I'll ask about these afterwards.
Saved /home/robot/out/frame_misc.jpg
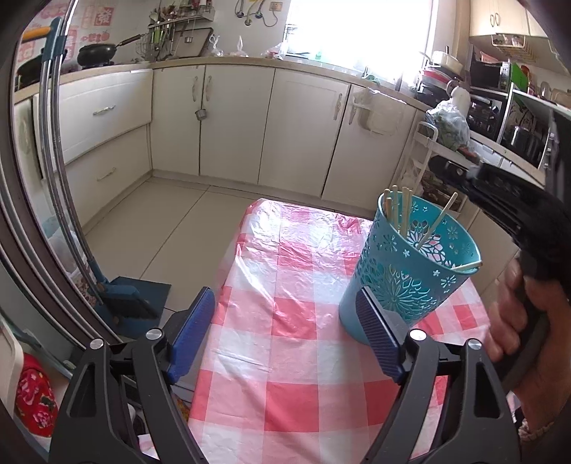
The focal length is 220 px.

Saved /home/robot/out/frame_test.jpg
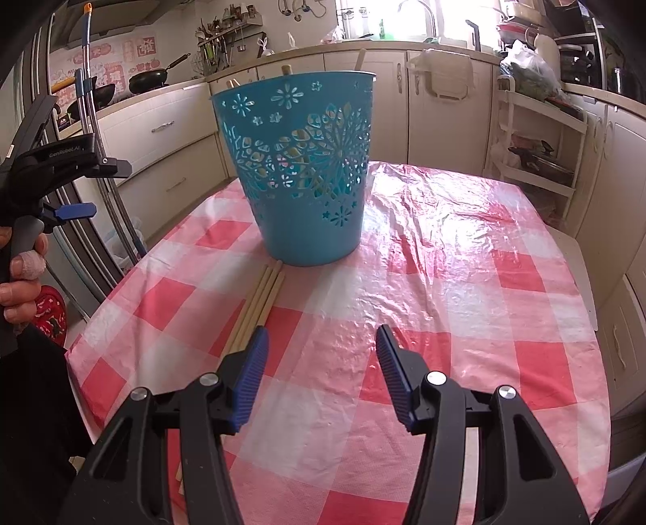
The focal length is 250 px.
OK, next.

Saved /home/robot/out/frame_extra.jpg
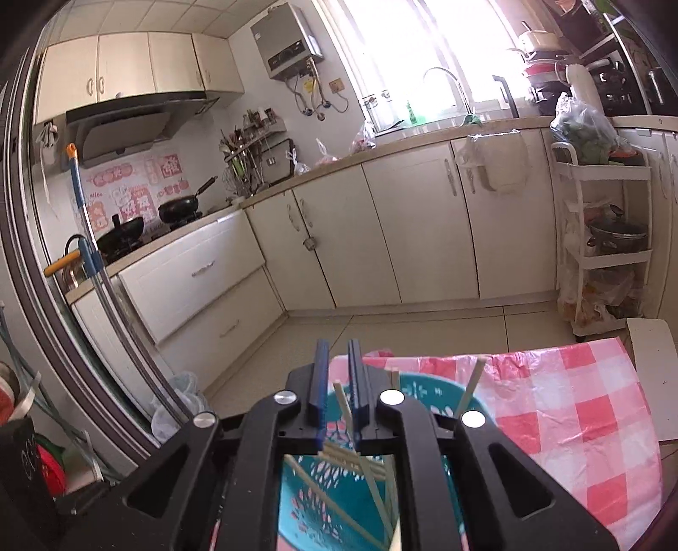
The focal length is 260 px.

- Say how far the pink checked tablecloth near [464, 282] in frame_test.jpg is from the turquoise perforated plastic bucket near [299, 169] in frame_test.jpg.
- 16.2 cm
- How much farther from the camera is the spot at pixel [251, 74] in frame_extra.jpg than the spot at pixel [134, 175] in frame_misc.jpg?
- 31.8 cm
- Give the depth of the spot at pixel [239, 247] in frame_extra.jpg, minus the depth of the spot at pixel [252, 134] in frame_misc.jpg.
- 22.5 cm
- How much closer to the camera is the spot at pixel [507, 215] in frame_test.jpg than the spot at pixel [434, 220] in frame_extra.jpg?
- 69.9 cm
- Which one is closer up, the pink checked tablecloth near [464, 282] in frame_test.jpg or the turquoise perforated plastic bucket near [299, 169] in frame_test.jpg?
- the turquoise perforated plastic bucket
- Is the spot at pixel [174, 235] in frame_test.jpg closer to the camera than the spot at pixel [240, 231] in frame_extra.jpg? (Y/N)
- Y
